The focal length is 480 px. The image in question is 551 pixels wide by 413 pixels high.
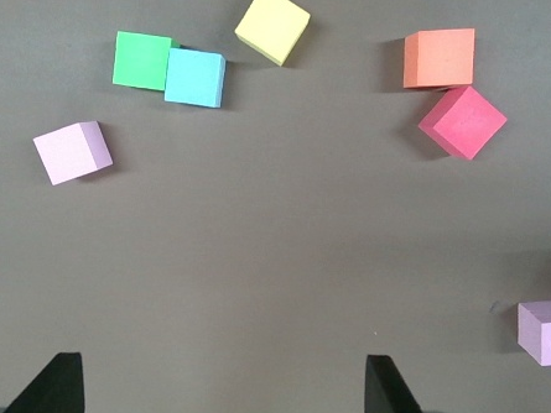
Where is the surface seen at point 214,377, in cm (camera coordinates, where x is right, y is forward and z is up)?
(-8.7, 68.5, -24.6)

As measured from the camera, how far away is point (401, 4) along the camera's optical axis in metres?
0.583

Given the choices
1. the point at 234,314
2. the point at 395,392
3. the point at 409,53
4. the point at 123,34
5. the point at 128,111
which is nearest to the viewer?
the point at 395,392

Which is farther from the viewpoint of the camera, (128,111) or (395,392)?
(128,111)

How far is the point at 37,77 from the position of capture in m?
0.597

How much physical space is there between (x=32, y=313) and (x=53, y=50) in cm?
36.4

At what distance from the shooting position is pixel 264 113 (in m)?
0.609

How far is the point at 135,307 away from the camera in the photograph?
66.3 centimetres

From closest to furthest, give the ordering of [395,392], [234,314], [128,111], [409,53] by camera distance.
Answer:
1. [395,392]
2. [409,53]
3. [128,111]
4. [234,314]

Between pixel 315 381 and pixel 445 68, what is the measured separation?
1.475 ft

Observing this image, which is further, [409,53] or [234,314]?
[234,314]

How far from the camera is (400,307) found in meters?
0.664

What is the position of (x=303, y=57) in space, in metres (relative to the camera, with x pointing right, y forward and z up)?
(0.035, 0.595, 0.185)

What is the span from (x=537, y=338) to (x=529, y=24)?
39.0cm

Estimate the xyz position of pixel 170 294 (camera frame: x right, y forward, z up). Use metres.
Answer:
(-0.146, 0.659, -0.123)

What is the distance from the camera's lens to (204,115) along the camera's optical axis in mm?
609

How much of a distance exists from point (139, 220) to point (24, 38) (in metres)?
0.273

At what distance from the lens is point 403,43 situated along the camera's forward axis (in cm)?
59.3

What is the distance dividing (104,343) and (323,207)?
14.38 inches

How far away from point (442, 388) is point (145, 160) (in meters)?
0.522

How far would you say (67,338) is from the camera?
672 millimetres

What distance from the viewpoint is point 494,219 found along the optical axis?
2.098 feet

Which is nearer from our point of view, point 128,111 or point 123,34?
point 123,34
